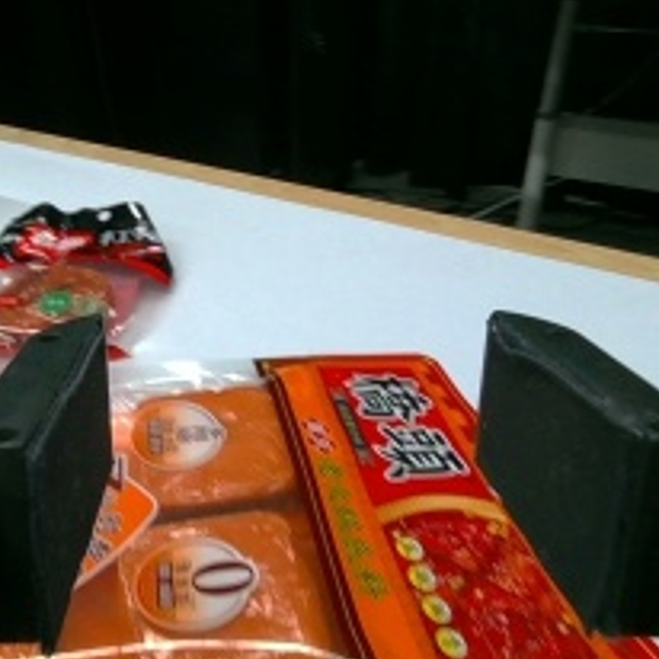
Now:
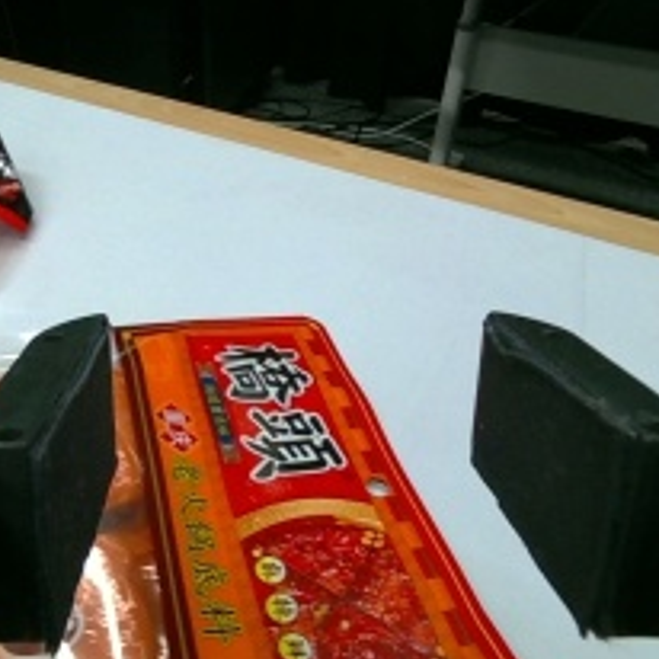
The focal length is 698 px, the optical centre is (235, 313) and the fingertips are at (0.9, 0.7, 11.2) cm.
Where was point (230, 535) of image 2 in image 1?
[372, 519]
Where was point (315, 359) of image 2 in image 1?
[432, 387]
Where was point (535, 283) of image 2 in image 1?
[634, 329]
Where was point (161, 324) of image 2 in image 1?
[295, 357]
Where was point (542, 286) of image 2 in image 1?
[640, 332]
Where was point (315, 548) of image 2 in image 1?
[447, 534]
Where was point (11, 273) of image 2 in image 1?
[158, 319]
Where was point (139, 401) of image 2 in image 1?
[285, 415]
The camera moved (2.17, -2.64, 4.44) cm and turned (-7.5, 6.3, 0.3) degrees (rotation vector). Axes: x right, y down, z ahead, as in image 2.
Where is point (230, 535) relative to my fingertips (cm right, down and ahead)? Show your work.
In image 1: (372, 519)
Lens distortion: small
Without the rotation = (372, 519) rotated by (7.5, -6.3, -0.3) degrees = (292, 420)
Shift in y = 420 - 535 = -115 px
Pixels from centre = 420 - 313 = 107 px
Depth = (focal length * move down - pixels from centre * move ahead) / shift = (698 * (-2.64) - 107 * 4.44) / (-115) = (-1842.72 - 475.08) / (-115) = -2317.8 / (-115) = 20.2 cm
Right of the camera = (x - centre x) * depth / focal length = (230 - 235) * 20.2 / 698 = -0.1 cm
Down from the camera = (y - centre y) * depth / focal length = (535 - 313) * 20.2 / 698 = 6.4 cm
From the fingertips = (right, down, depth) - fingertips = (-0.1, 6.4, 20.2) - (0.9, 0.7, 11.2) = (-1.0, 5.7, 9.0) cm
Between the fingers? no
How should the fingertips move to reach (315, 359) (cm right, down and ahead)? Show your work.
In image 1: (432, 387)
Lens distortion: small
Without the rotation = (432, 387) rotated by (7.5, -6.3, -0.3) degrees = (351, 294)
Shift in y = 294 - 359 = -65 px
Pixels from centre = 294 - 313 = -19 px
Depth = (focal length * move down - pixels from centre * move ahead) / shift = (698 * (-2.64) - (-19) * 4.44) / (-65) = (-1842.72 - (-84.36)) / (-65) = -1758.36 / (-65) = 27.1 cm
Right of the camera = (x - centre x) * depth / focal length = (315 - 235) * 27.1 / 698 = 3.1 cm
Down from the camera = (y - centre y) * depth / focal length = (359 - 313) * 27.1 / 698 = 1.8 cm
From the fingertips = (right, down, depth) - fingertips = (3.1, 1.8, 27.1) - (0.9, 0.7, 11.2) = (2.2, 1.1, 15.9) cm
Between the fingers? no
